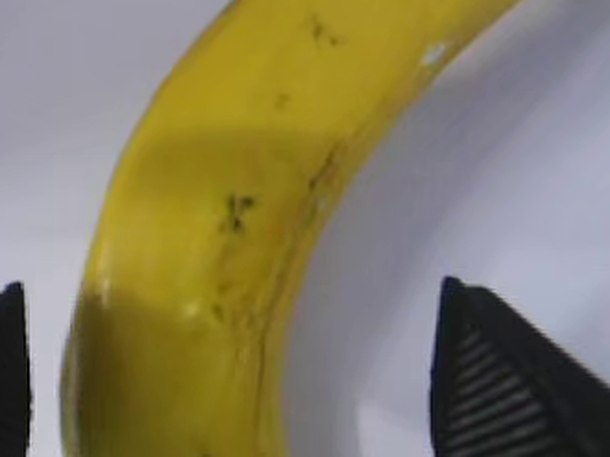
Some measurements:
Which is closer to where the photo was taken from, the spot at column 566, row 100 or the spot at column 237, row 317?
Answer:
spot at column 237, row 317
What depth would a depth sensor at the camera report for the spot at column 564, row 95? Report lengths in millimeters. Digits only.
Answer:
178
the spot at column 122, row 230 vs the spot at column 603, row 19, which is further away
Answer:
spot at column 603, row 19
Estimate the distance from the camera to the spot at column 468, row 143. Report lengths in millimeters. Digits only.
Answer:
175
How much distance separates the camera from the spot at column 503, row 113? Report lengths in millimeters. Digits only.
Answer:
177
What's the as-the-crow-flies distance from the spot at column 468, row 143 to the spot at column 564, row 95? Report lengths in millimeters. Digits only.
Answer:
21
